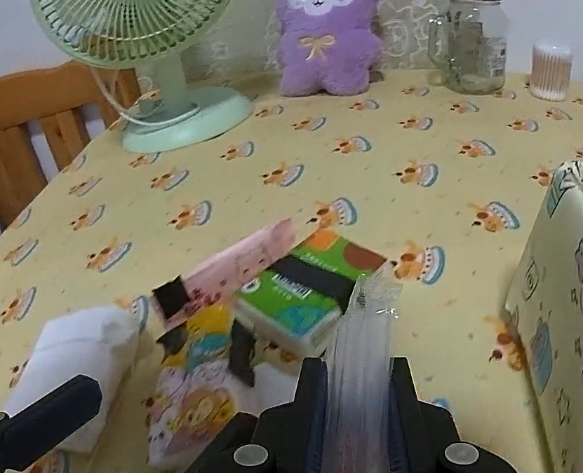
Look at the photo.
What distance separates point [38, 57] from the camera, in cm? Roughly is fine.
67
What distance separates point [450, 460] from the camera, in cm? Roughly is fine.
7
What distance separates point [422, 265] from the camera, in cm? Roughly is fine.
26
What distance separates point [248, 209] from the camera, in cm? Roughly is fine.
34
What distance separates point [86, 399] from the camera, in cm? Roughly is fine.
15
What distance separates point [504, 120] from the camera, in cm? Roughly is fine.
42
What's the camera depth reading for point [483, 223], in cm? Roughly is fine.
28
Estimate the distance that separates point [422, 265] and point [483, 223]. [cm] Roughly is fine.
6
